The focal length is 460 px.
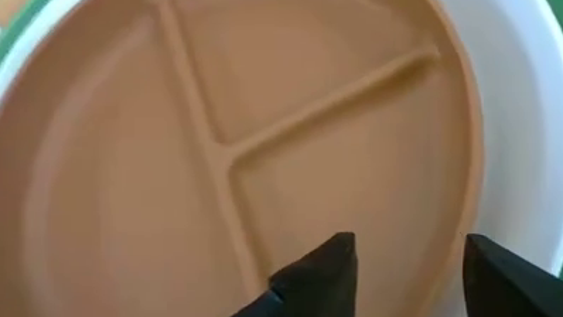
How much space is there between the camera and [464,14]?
0.151 metres

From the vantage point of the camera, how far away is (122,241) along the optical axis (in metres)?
0.178

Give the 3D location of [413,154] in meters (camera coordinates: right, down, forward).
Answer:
(0.044, -0.001, 0.149)

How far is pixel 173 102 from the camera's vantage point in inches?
7.45

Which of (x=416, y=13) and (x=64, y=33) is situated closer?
(x=416, y=13)

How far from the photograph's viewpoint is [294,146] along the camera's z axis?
16.8 centimetres

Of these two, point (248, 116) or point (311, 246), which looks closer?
point (311, 246)

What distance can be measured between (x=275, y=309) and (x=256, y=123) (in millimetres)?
114

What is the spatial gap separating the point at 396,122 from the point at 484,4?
4.9 centimetres

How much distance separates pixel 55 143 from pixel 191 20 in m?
0.073

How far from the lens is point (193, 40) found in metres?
0.194

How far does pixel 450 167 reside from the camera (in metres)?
0.139

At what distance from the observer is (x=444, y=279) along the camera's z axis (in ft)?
0.397

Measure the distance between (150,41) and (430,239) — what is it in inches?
5.44

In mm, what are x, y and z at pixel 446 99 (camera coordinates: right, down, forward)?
(55, -20, 146)

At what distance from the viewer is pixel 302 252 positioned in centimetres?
15.3

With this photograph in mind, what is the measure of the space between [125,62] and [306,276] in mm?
151

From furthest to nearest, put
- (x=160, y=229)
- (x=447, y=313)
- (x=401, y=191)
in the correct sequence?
(x=160, y=229) → (x=401, y=191) → (x=447, y=313)

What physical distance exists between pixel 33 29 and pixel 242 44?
89 millimetres

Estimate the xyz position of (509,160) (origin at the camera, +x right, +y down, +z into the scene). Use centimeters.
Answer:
(7.0, 0.0, 13.2)

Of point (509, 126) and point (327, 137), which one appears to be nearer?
point (509, 126)

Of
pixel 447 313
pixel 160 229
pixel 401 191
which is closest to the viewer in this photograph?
pixel 447 313

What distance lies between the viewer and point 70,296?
0.573 feet
